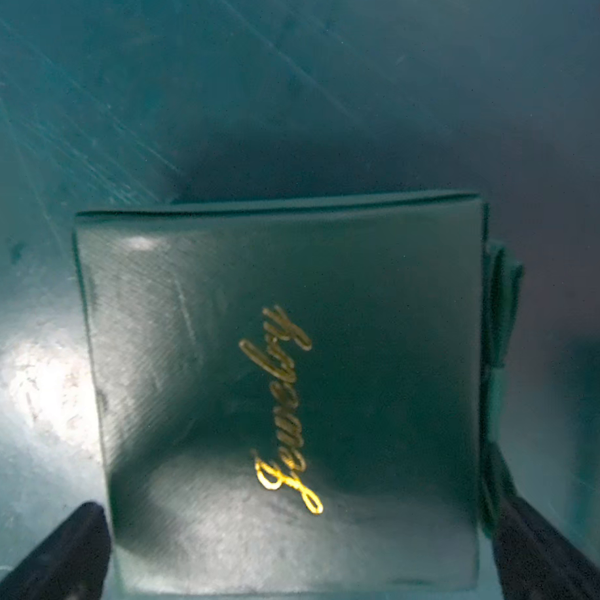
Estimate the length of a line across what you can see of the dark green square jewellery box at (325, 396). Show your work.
True span ≈ 8.2 cm
Endpoints: (98, 408), (489, 388)
Span in the image = √((489 − 98)² + (408 − 388)²) = 392 px
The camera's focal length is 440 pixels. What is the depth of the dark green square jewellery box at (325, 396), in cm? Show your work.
Distance from the camera = focal length × true span ÷ span in the image = 440 × 8.2 ÷ 392 = 9.2 cm
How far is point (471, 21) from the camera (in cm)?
11.5
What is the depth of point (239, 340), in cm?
9.0
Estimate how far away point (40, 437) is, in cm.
13.7
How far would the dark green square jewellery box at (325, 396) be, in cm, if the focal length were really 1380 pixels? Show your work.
Distance from the camera = focal length × true span ÷ span in the image = 1380 × 8.2 ÷ 392 = 28.9 cm
